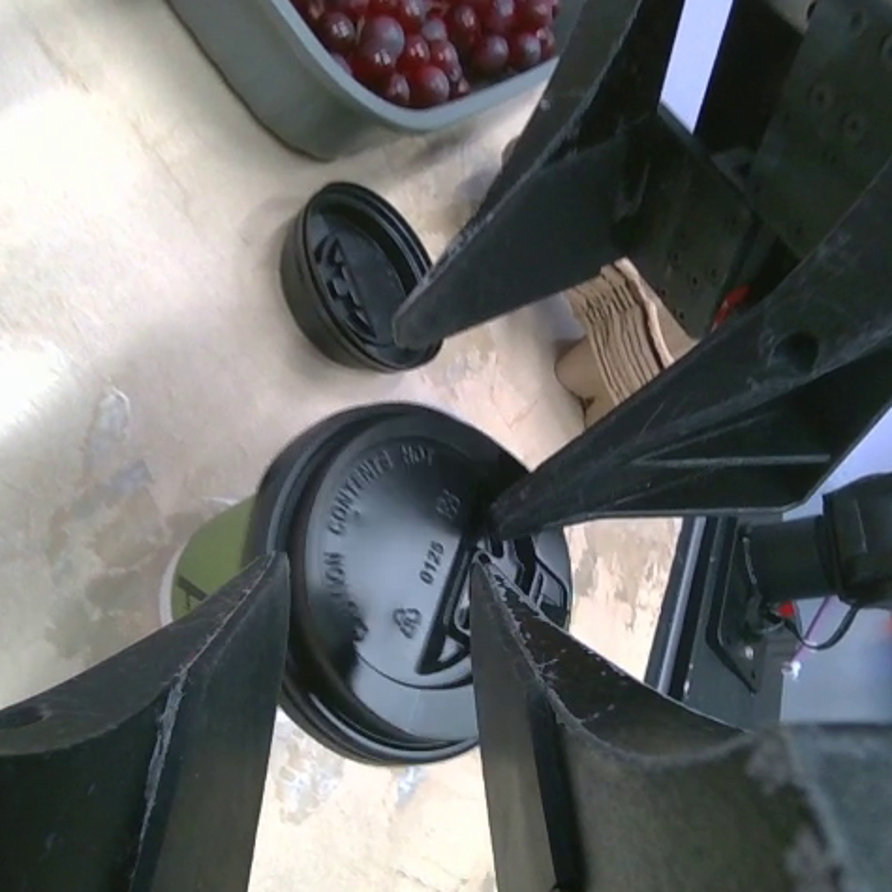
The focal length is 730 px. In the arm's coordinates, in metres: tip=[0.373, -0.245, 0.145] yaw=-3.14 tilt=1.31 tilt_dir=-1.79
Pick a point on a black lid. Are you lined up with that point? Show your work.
Black lid: pixel (353, 261)
Going straight down, the gripper lands at: (340, 587)
Offset right in the picture ~ 0.077 m
Offset up in the picture ~ 0.186 m
Picture right, in the arm's axes = (cos(yaw), sin(yaw)) = (cos(-3.14), sin(-3.14)) = (-1.000, -0.002)
Picture up, in the arm's axes = (-sin(yaw), cos(yaw)) = (0.002, -1.000)
Move = offset right * picture right + offset up * picture up = 0.077 * (-1.000, -0.002) + 0.186 * (0.002, -1.000) = (-0.077, -0.186) m
New position = tip + move = (0.373, -0.245) + (-0.077, -0.186) = (0.296, -0.431) m
Length of the move = sqrt((-0.077)**2 + (-0.186)**2) = 0.201 m
Lined up (within 0.02 m)? 0.201 >= 0.02, so no
